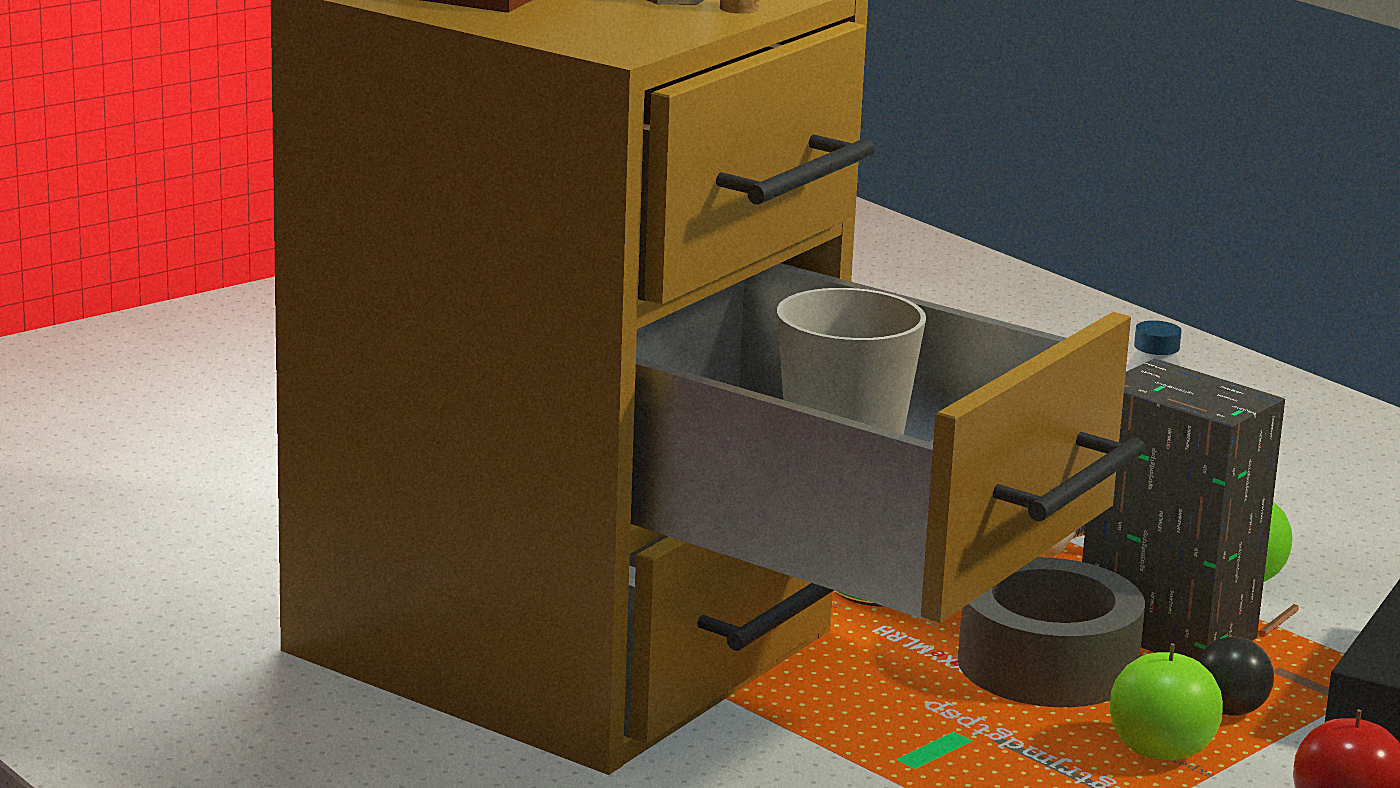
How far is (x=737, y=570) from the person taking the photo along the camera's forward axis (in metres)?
1.77

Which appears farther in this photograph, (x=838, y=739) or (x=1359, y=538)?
(x=1359, y=538)

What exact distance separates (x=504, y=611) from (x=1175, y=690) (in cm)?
38.9

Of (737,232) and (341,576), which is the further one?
(341,576)

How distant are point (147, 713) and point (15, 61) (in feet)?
2.24

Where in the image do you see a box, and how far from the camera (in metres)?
[1192,505], 1.850 metres

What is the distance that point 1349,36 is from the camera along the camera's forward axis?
7036mm

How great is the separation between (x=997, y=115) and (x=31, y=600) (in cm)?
459.3

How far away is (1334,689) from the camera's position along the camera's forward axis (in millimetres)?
1784

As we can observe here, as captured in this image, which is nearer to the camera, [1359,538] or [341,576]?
[341,576]

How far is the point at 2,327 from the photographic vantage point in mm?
2330

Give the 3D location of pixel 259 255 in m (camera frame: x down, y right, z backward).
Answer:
(-0.113, -0.359, -2.465)

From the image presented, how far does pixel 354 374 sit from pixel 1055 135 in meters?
4.58

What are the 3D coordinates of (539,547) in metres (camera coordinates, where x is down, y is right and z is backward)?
(0.087, -0.091, -1.707)

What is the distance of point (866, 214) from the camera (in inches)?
105.89

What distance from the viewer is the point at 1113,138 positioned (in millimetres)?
6201

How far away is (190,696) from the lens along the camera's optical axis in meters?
1.80

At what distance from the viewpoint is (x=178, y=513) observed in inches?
80.31
